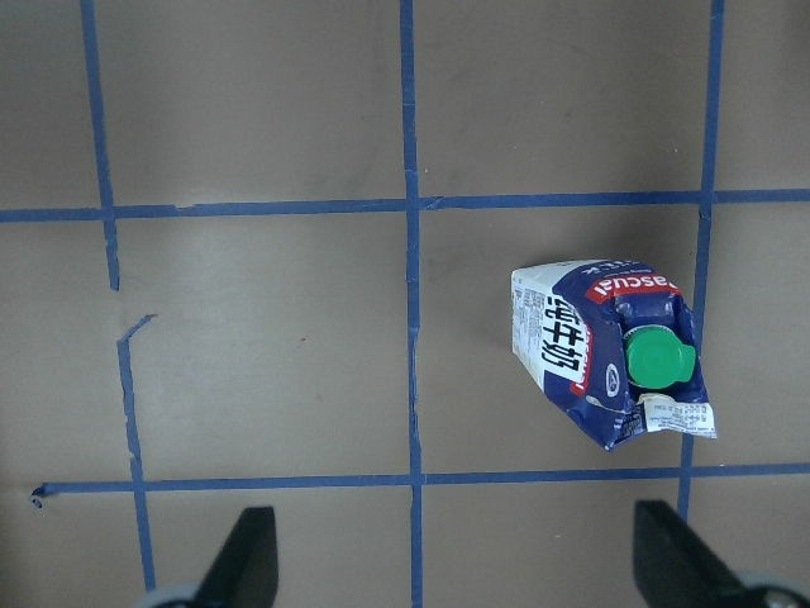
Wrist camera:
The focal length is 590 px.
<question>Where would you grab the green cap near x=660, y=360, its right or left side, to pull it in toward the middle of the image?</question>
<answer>left</answer>
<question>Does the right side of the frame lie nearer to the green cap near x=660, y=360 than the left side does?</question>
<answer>yes</answer>
